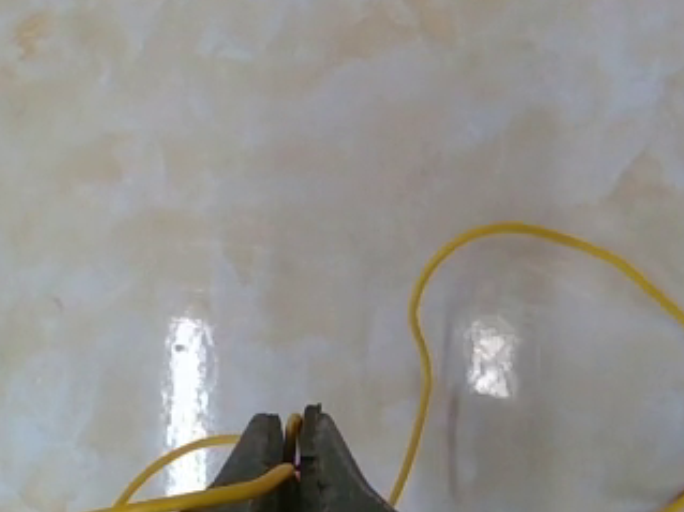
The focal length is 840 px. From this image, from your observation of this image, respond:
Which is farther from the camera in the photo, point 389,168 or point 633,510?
point 389,168

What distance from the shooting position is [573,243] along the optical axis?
0.642ft

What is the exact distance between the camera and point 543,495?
0.191 metres

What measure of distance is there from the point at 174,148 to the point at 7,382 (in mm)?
87

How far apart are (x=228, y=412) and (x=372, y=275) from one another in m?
0.053

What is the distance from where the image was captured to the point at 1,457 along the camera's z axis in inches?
9.59

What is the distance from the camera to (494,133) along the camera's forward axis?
205mm

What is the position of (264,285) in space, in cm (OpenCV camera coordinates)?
(-2.0, 0.8, 22.1)

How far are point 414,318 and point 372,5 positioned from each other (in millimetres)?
81

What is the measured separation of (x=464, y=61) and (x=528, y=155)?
2.9 centimetres

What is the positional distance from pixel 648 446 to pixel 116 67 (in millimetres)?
175

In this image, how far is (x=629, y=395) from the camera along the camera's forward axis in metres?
0.187

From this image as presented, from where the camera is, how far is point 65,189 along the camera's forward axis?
246 millimetres

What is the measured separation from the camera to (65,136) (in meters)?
0.249

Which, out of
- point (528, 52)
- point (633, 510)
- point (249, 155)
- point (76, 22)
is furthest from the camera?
point (76, 22)

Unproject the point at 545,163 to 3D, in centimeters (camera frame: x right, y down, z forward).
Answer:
(4.8, -2.1, 20.0)

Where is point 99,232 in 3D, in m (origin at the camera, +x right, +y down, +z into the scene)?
(-0.070, -0.007, 0.241)

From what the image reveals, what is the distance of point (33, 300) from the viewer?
0.807 ft

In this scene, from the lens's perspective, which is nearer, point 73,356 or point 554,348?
point 554,348

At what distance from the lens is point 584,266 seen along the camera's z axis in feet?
0.638

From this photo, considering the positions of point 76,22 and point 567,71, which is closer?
point 567,71

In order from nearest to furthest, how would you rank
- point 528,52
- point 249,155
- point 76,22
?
point 528,52 → point 249,155 → point 76,22

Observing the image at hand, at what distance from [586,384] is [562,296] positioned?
0.068 ft
